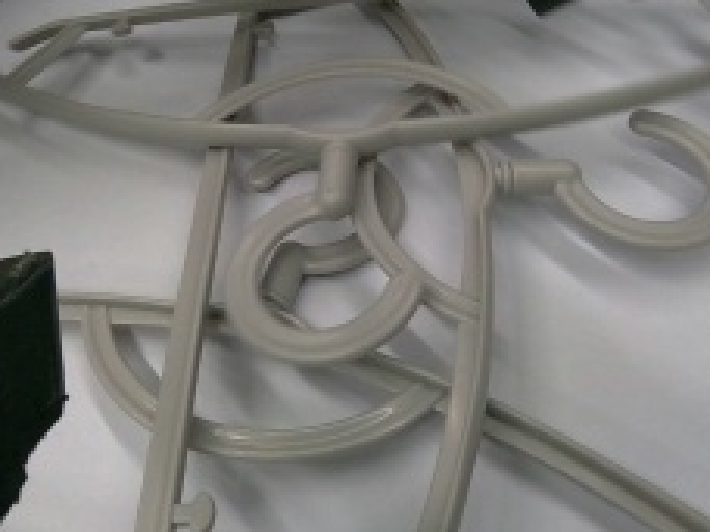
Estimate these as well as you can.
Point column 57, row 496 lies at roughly 21 centimetres from the camera.
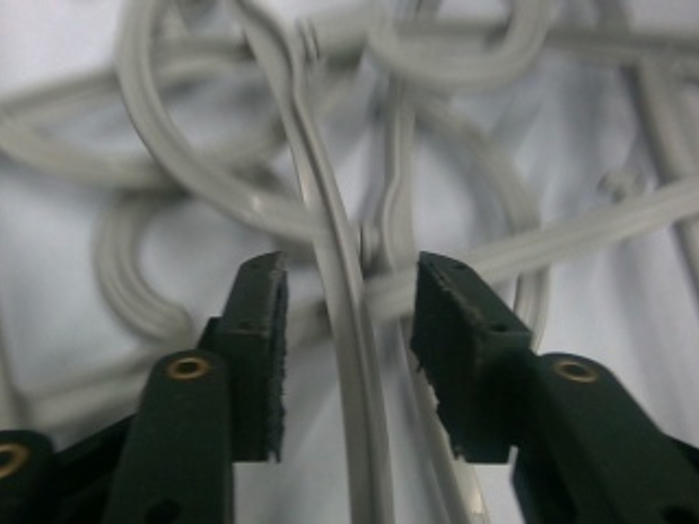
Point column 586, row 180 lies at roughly 20 centimetres from the camera.
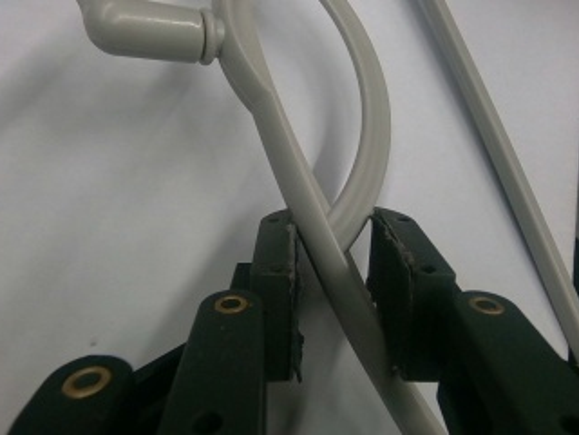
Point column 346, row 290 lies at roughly 9 centimetres from the camera.
